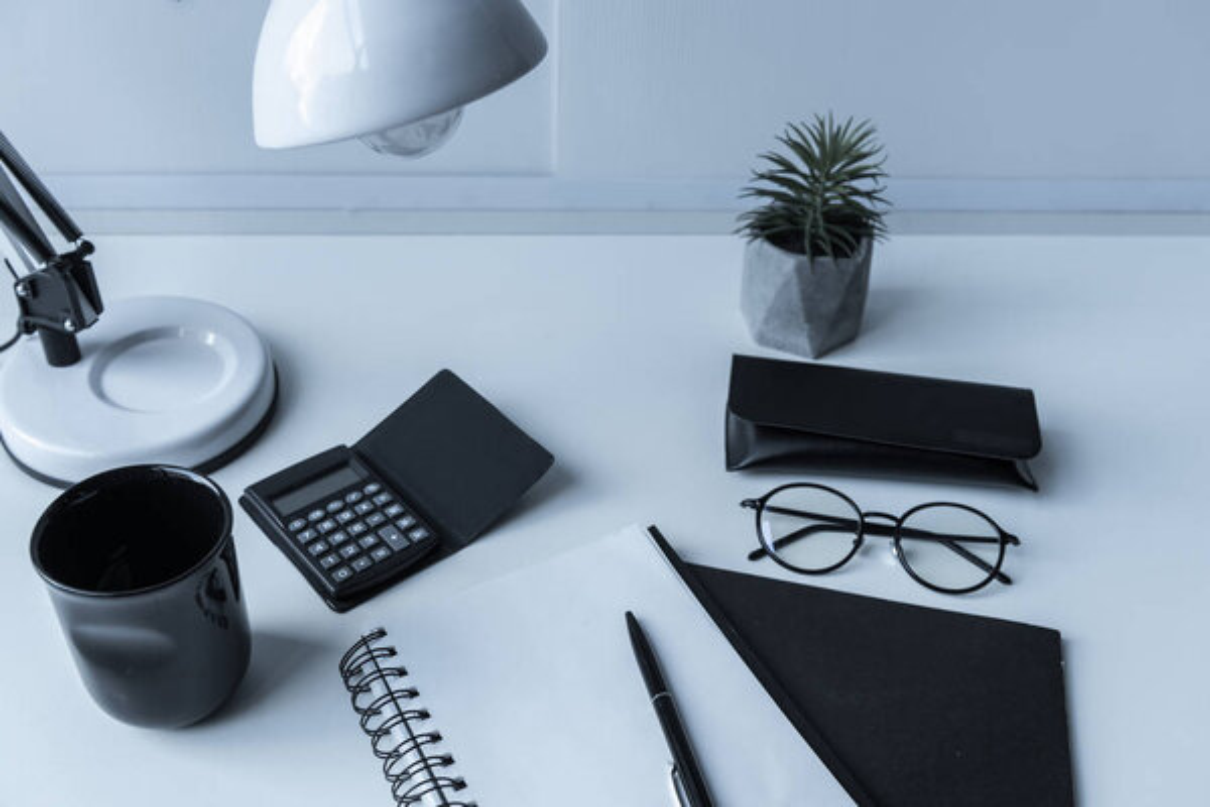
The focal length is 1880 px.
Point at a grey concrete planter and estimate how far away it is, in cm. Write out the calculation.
Pixel: (803, 297)
Endpoints: (741, 297), (864, 299)
Apparent span = √((864 − 741)² + (299 − 297)²) = 123 px
Physical span ≈ 6.5 cm
Distance from the camera = focal length × physical span ÷ apparent span = 1880 × 6.5 ÷ 123 = 99.3 cm
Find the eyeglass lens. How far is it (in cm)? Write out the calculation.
Pixel: (809, 527)
Endpoints: (761, 517), (858, 537)
Apparent span = √((858 − 761)² + (537 − 517)²) = 99 px
Physical span ≈ 4.7 cm
Distance from the camera = focal length × physical span ÷ apparent span = 1880 × 4.7 ÷ 99 = 89.3 cm
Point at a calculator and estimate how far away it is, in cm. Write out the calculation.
Pixel: (398, 491)
Endpoints: (281, 547), (527, 434)
Apparent span = √((527 − 281)² + (547 − 434)²) = 271 px
Physical span ≈ 12.9 cm
Distance from the camera = focal length × physical span ÷ apparent span = 1880 × 12.9 ÷ 271 = 89.5 cm
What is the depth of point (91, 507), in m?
0.793
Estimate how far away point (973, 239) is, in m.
1.114
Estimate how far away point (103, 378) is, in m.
0.933
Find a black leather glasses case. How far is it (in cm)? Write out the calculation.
Pixel: (876, 424)
Endpoints: (727, 412), (1041, 440)
Apparent span = √((1041 − 727)² + (440 − 412)²) = 315 px
Physical span ≈ 15.6 cm
Distance from the camera = focal length × physical span ÷ apparent span = 1880 × 15.6 ÷ 315 = 93.1 cm
